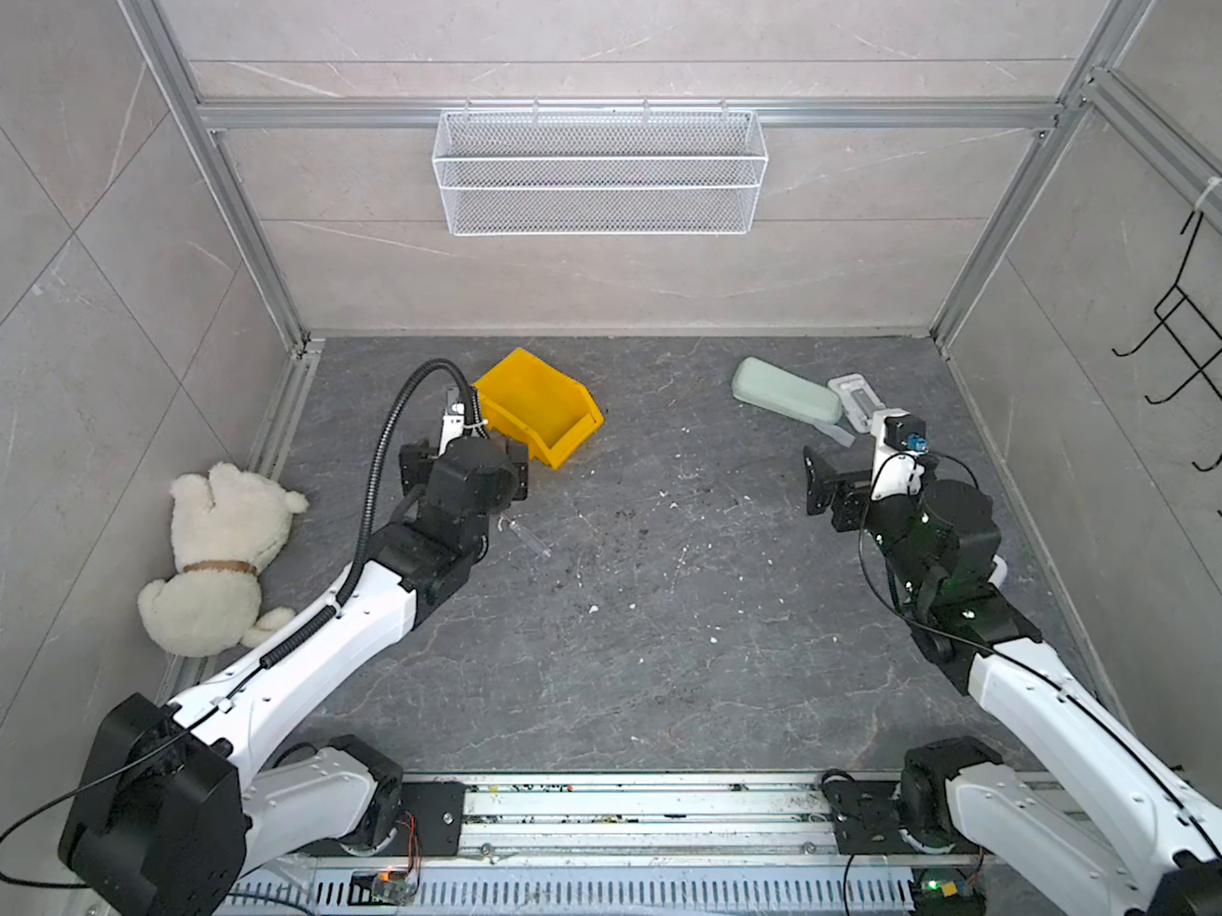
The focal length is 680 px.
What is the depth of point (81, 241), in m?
0.75
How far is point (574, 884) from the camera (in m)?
0.72
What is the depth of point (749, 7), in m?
0.85
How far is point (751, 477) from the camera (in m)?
1.04
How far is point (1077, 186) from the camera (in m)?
0.96
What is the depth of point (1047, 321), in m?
1.02
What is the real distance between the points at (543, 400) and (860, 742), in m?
0.64
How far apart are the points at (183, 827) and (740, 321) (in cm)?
107.8
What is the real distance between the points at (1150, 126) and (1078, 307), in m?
0.25
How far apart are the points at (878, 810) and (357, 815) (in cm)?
55.2
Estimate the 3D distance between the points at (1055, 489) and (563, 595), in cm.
74.2
